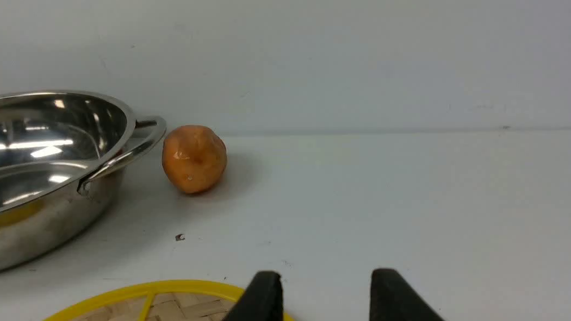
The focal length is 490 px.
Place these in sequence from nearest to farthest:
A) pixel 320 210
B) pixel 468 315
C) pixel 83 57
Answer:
pixel 468 315 < pixel 320 210 < pixel 83 57

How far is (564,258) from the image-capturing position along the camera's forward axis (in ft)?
1.168

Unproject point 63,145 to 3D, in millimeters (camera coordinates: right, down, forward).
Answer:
(-231, -15, 528)

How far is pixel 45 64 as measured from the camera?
0.582 m

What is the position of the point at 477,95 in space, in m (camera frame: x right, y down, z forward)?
(0.215, -0.073, 0.548)

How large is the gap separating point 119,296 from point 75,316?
27 mm

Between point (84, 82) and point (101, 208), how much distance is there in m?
0.245

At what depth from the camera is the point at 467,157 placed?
0.505m

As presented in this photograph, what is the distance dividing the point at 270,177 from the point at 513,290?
0.235m

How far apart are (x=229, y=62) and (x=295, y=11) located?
9.3 cm

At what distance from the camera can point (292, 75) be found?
1.818 ft

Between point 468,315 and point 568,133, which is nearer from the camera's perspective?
point 468,315

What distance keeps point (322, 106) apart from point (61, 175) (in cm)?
28.3

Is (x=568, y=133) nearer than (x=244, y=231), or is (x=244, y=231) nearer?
(x=244, y=231)

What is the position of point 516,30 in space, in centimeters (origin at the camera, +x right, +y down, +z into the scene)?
(23.8, -13.5, 50.6)

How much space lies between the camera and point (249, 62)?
55.2 cm

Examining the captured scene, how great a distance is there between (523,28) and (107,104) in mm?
428

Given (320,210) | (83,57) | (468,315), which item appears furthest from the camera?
(83,57)

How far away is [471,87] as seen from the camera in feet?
1.783

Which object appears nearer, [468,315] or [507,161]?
[468,315]

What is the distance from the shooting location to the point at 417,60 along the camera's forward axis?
53.2cm

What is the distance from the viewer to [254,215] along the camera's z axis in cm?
41.5

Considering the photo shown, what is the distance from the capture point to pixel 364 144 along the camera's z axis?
53.6 cm
